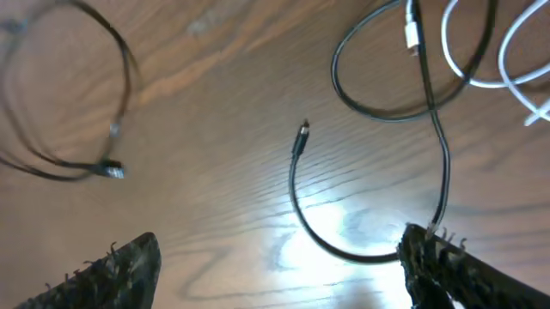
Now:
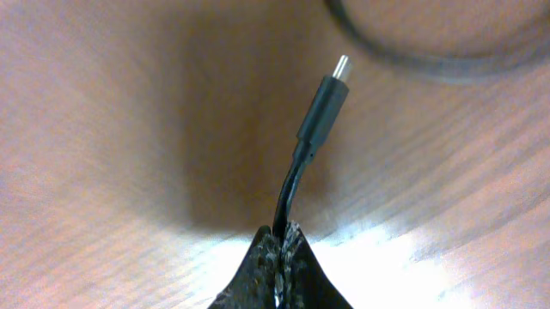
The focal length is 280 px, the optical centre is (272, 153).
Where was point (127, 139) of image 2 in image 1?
[246, 123]
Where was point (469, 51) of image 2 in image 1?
[390, 108]
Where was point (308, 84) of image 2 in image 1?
[321, 112]
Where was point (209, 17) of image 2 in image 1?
[285, 80]
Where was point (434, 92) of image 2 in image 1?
[373, 122]
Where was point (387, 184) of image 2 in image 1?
[348, 158]
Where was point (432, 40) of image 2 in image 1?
[375, 101]
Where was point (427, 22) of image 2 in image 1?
[373, 94]
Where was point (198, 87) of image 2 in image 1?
[276, 106]
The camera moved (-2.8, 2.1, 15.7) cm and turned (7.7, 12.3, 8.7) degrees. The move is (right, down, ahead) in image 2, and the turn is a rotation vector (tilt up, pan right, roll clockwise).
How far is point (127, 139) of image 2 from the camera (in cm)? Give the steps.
Same point in image 1: (246, 123)
Lens distortion: small
Corrected for the turn = (246, 123) rotated by (-7.7, -12.3, -8.7) degrees = (182, 169)
Disparity in x = 182 − 127 = 55 px
Pixels from centre = 182 − 272 = -90 px
Depth = (focal length × move right − pixels from centre × move ahead) / disparity = (280 × (-2.8) − (-90) × 15.7) / 55 = (-784 − (-1413)) / 55 = 629 / 55 = 11.4 cm
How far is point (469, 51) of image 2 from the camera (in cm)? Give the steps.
Same point in image 1: (390, 108)
Lens distortion: small
Corrected for the turn = (390, 108) rotated by (-7.7, -12.3, -8.7) degrees = (318, 136)
Disparity in x = 318 − 469 = -151 px
Pixels from centre = 318 − 272 = 46 px
Depth = (focal length × move right − pixels from centre × move ahead) / disparity = (280 × (-2.8) − 46 × 15.7) / (-151) = (-784 − 722.2) / (-151) = -1506.2 / (-151) = 10.0 cm
